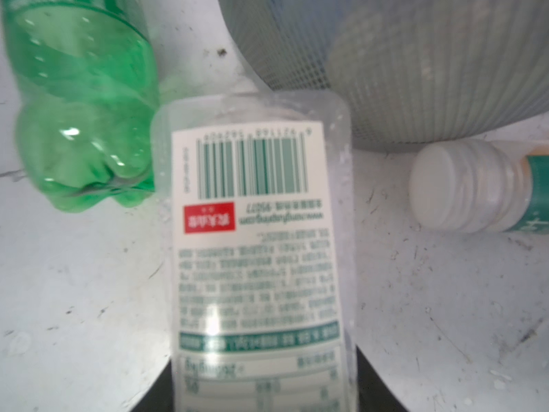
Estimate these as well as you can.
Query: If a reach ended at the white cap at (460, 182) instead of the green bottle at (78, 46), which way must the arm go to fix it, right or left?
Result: Left
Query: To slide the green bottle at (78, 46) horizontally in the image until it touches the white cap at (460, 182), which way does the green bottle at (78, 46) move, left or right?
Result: Right
